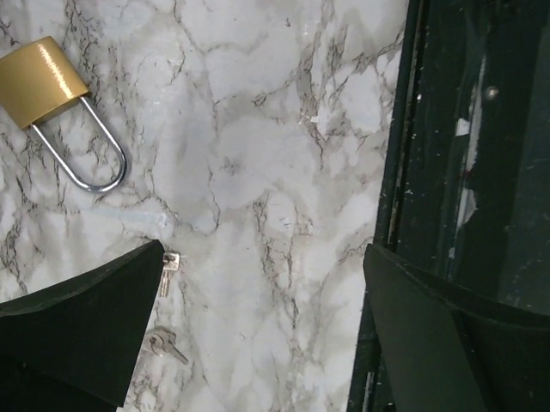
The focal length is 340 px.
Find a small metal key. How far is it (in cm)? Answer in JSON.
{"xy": [170, 259], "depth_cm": 28.5}
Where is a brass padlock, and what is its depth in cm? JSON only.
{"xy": [40, 83], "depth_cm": 23.8}
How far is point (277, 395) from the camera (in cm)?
32.1
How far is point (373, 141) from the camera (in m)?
0.309
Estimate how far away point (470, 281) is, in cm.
34.4
